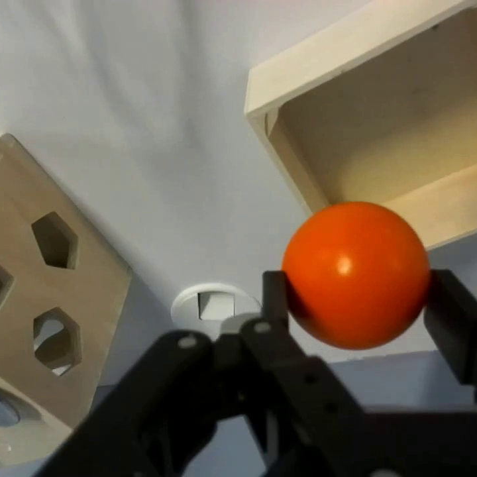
Input: what is distance of the orange ball at pixel (354, 265) to the camera
Round it. Say it as you would aloud.
Output: Fifteen centimetres
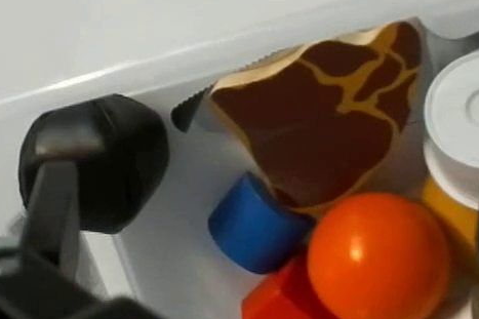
Input: what is distance of the small round orange ball at pixel (380, 262) to the camera
Round it. Say it as you would aloud.
Output: Twenty-six centimetres
